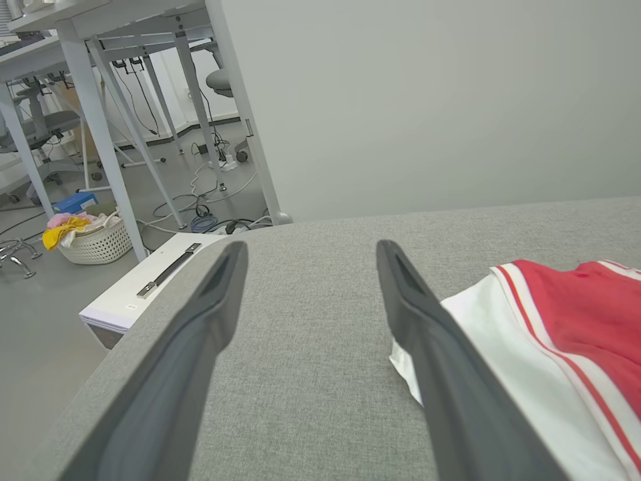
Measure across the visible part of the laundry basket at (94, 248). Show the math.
Real span ≈ 13.1 cm
Edges: (90, 231), (99, 264)
Apparent span = √((99 − 90)² + (264 − 231)²) = 34 px
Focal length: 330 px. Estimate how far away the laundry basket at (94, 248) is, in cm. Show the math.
Distance = focal length × real span ÷ apparent span = 330 × 13.1 ÷ 34 = 127.1 cm
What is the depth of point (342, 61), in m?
0.533
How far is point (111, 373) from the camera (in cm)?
30.1
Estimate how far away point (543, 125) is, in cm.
50.5
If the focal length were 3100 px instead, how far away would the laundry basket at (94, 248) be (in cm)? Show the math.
Distance = focal length × real span ÷ apparent span = 3100 × 13.1 ÷ 34 = 1194.4 cm
